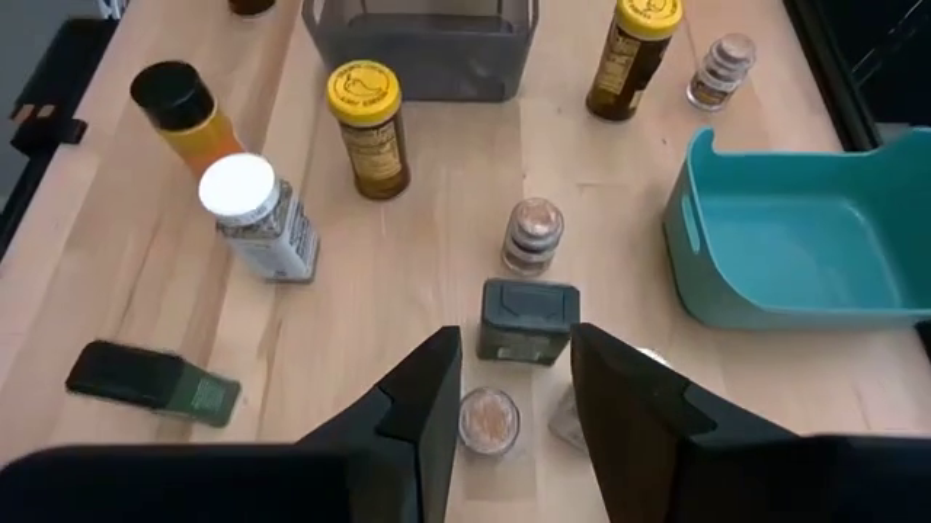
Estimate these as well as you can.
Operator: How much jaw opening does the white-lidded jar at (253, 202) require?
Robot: Roughly 5.0 centimeters
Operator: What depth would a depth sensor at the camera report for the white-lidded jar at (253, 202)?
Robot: Roughly 27.5 centimeters
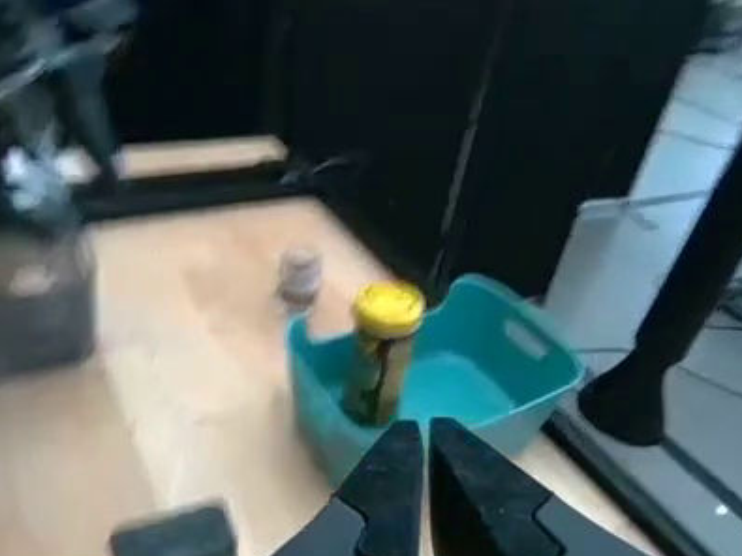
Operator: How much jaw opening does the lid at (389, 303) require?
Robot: Roughly 4.8 centimeters
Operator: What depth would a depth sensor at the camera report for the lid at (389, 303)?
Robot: Roughly 42.2 centimeters
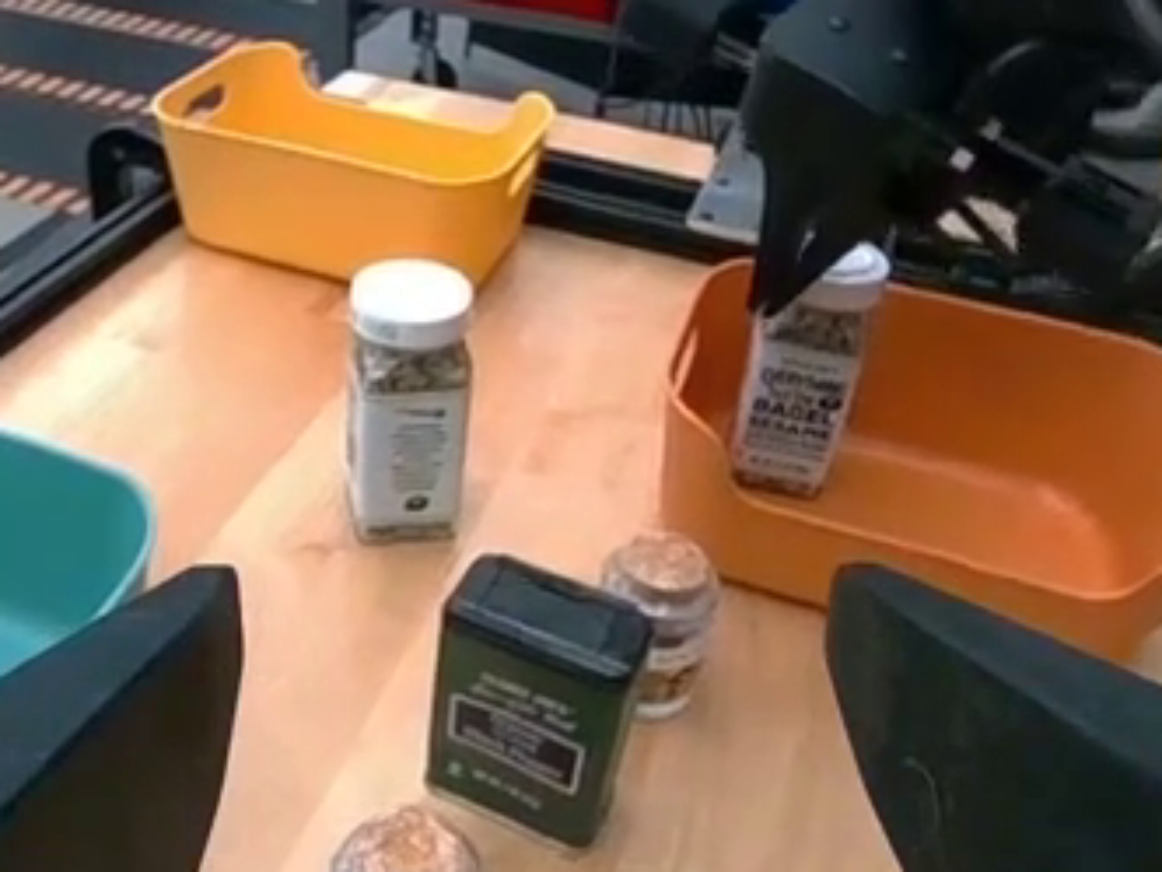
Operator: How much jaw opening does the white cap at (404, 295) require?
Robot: Roughly 4.3 centimeters
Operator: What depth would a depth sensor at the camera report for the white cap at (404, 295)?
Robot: Roughly 41.1 centimeters
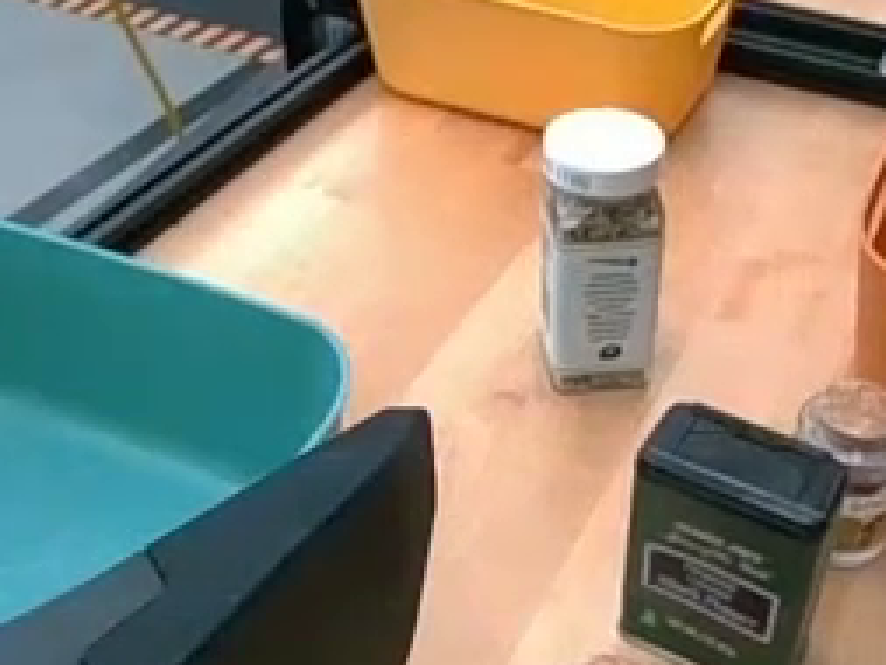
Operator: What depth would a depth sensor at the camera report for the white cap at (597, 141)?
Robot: Roughly 41.3 centimeters
